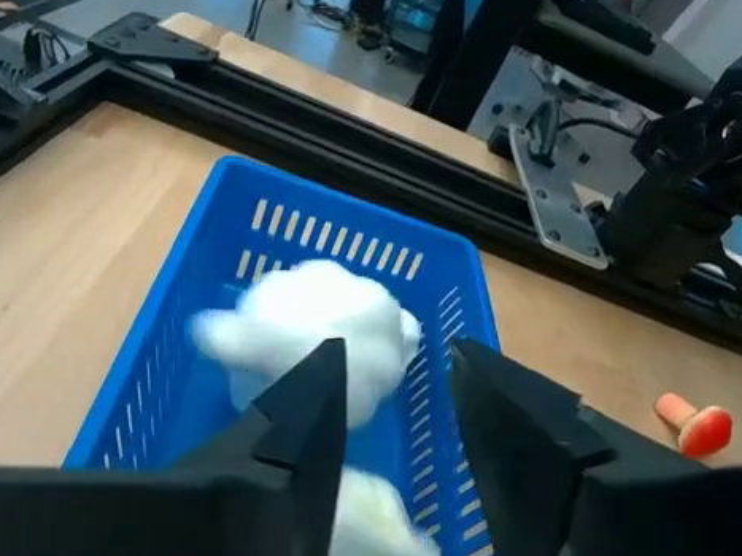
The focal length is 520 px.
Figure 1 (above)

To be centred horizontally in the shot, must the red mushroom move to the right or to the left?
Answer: left
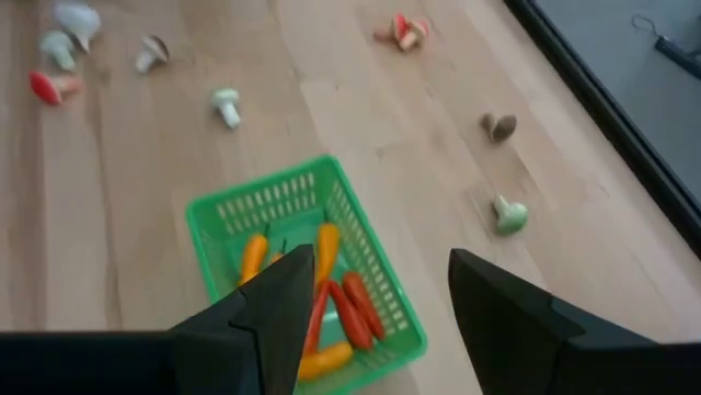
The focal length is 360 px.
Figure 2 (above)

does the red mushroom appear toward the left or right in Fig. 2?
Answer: left
